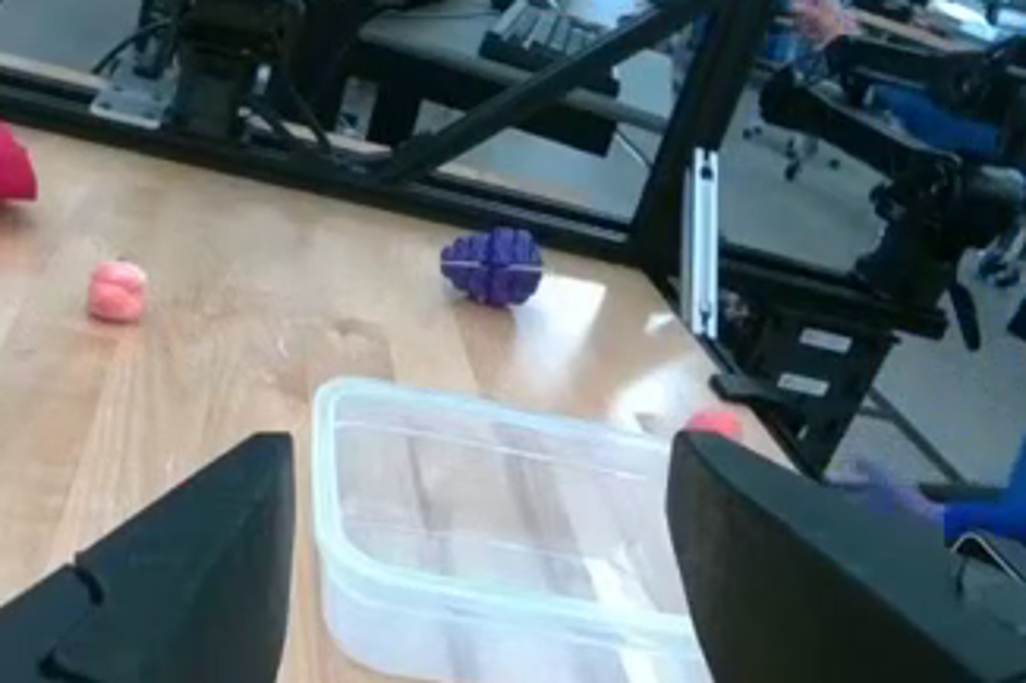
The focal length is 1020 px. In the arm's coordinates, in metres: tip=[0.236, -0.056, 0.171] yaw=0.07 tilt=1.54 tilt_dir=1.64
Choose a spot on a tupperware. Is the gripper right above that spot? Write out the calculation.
Tupperware: at (505, 533)
Going straight down, the gripper lands: below the image
Gap right in the image ≈ 0.083 m
Gap up in the image ≈ 0.271 m
Image right, in the arm's axes = (cos(yaw), sin(yaw)) = (cos(0.07), sin(0.07)) = (0.998, 0.070)
Image up, in the arm's axes = (-sin(yaw), cos(yaw)) = (-0.070, 0.998)
Move = gap right * image right + gap up * image up = 0.083 * (0.998, 0.070) + 0.271 * (-0.070, 0.998) = (0.064, 0.276) m
Goal = tip + move = (0.236, -0.056) + (0.064, 0.276) = (0.300, 0.220) m
Distance to move = sqrt(0.064^2 + 0.276^2) = 0.283 m
Lined up (within 0.02 m)? 0.283 >= 0.02, so no
